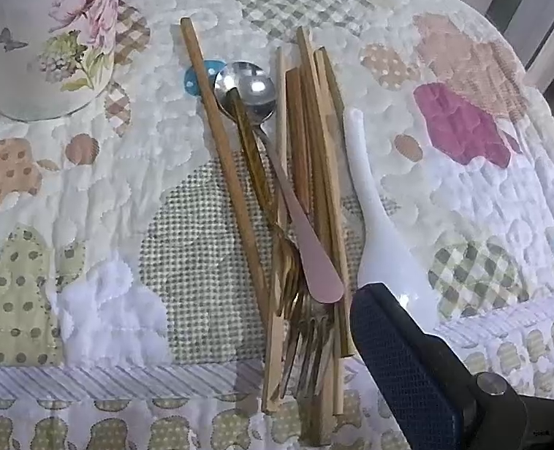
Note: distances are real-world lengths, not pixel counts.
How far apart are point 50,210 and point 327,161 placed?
0.155 meters

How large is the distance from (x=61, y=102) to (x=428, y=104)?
25.6 cm

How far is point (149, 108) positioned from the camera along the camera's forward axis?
0.851ft

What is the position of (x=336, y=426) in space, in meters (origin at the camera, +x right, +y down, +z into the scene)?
(0.032, 0.094, 0.196)

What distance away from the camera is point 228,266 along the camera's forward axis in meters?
0.224

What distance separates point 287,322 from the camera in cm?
21.2

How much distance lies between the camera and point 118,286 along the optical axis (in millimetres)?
205

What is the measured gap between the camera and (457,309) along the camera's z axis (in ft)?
0.790

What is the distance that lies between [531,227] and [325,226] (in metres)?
0.163

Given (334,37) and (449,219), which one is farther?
(334,37)

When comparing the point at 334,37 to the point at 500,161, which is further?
the point at 334,37

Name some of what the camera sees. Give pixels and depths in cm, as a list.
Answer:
- quilted cloth [23, 156]: 22.4 cm
- metal spoon [246, 90]: 26.3 cm
- single wooden chopstick [228, 171]: 24.5 cm
- floral holder [38, 10]: 16.6 cm

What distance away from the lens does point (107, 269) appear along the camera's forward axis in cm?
20.7

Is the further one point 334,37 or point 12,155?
point 334,37

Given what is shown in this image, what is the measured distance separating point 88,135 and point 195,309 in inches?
4.73

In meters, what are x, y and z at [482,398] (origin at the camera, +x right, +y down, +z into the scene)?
(0.042, 0.034, 0.078)

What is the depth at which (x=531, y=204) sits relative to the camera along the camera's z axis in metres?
0.295

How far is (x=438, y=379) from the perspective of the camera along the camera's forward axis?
84mm
